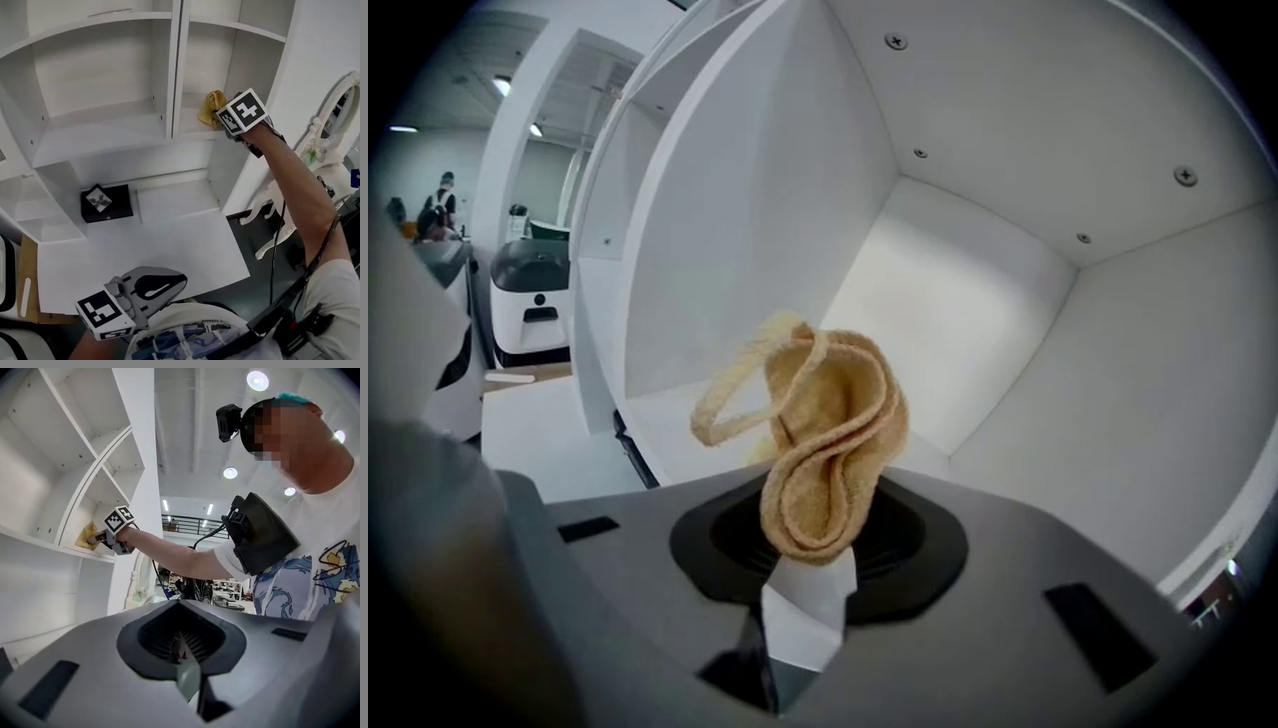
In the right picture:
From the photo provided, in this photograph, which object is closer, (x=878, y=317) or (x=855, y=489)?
(x=855, y=489)

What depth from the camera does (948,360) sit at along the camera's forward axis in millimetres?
235

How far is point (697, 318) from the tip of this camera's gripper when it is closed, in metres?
0.115

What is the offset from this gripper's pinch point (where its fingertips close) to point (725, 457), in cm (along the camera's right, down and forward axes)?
(-6.0, 1.7, 2.8)

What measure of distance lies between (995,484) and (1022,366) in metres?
0.139

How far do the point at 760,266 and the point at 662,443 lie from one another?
141 millimetres

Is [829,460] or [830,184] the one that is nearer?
[829,460]

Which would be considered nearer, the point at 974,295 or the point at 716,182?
the point at 716,182

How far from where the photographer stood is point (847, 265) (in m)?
0.266

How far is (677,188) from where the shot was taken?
0.075 m

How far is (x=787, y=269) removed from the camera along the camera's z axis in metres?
0.182

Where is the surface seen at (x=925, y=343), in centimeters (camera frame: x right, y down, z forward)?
(12.6, -1.7, 24.5)

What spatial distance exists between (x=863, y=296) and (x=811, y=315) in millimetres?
74

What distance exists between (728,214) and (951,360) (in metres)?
0.259

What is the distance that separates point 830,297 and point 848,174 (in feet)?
0.497

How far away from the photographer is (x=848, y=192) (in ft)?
0.580

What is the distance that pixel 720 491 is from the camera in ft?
0.211

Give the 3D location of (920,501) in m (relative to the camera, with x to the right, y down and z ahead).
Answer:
(0.032, 0.047, 0.059)

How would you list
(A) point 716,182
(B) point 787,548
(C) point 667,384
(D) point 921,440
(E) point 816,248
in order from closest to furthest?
(B) point 787,548
(A) point 716,182
(C) point 667,384
(E) point 816,248
(D) point 921,440

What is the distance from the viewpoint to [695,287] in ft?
0.395

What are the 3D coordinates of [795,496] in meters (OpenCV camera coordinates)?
(-0.010, 0.051, 0.071)

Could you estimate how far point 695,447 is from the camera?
0.121 metres

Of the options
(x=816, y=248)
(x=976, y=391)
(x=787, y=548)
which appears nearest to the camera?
(x=787, y=548)

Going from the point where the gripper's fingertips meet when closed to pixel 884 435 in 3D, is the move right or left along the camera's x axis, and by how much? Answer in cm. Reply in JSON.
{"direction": "right", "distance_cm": 3.1}

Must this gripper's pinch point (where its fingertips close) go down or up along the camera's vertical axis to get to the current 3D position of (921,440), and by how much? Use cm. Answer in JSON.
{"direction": "down", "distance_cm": 5.6}

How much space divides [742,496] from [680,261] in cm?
12.0

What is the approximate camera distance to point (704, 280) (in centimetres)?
12.2
